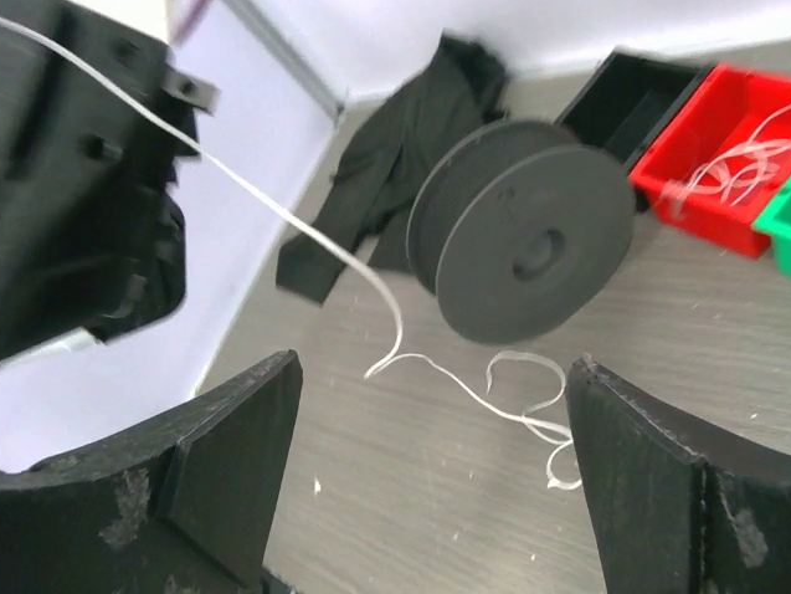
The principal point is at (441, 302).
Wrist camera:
Estimate the offset from the camera to the spool in inches, expressed along x forward, y right, z up.
Answer:
(16.6, 2.5, 2.9)
